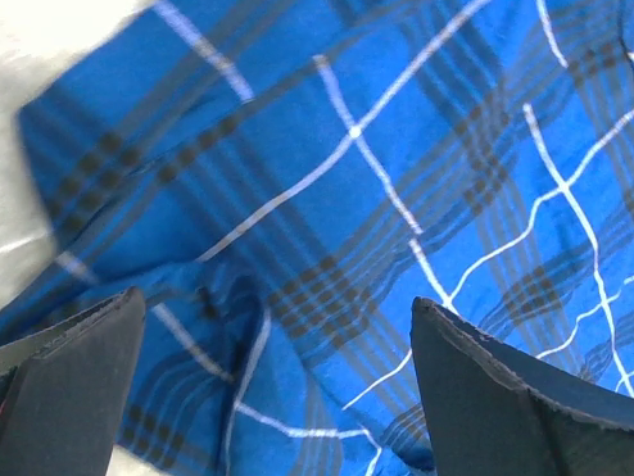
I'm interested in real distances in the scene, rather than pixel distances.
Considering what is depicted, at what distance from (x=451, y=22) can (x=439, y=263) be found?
12.6 centimetres

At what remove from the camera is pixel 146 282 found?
0.631 ft

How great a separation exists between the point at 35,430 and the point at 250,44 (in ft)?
0.470

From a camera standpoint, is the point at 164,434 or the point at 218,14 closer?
the point at 218,14

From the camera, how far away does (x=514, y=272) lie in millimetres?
334

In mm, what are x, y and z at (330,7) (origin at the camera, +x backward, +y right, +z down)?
(-191, 5, -87)

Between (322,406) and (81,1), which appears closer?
(81,1)

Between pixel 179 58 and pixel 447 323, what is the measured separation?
125mm

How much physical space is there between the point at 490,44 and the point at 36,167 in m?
0.211

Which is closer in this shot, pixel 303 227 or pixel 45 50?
pixel 45 50

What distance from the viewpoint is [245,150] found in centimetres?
20.2

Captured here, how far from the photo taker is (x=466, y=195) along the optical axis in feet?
0.888

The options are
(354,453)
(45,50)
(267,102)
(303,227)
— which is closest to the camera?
(45,50)

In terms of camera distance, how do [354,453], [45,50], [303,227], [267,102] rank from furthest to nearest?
[354,453], [303,227], [267,102], [45,50]

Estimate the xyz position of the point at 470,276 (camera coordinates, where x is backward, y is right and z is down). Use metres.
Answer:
(-0.311, 0.094, 0.024)

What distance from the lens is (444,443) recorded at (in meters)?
0.116

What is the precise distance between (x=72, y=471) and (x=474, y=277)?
26.2cm

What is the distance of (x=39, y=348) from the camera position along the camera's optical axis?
0.312 feet

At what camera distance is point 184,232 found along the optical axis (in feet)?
0.662

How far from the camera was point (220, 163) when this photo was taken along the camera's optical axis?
0.655 feet

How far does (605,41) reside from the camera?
0.281m

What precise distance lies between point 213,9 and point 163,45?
0.83 inches

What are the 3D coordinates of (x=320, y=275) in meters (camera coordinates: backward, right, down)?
(-0.241, 0.001, 0.018)
